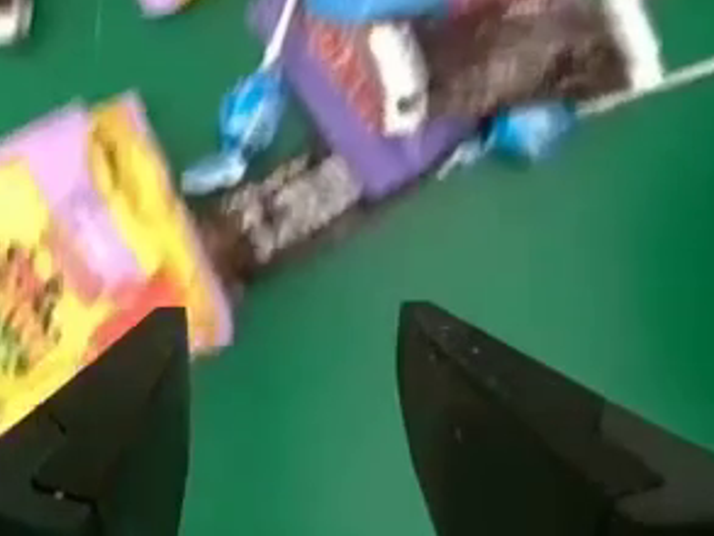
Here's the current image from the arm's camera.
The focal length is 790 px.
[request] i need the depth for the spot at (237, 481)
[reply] 9.7 inches.
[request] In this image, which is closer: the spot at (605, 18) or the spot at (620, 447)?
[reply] The spot at (620, 447).
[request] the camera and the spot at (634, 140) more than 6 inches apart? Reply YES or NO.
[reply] YES.
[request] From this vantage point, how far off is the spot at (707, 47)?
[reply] 10.4 inches.
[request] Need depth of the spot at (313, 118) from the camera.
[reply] 9.7 inches.
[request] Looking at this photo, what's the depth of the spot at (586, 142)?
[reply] 10.2 inches.
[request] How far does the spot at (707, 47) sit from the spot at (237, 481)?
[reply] 7.8 inches.
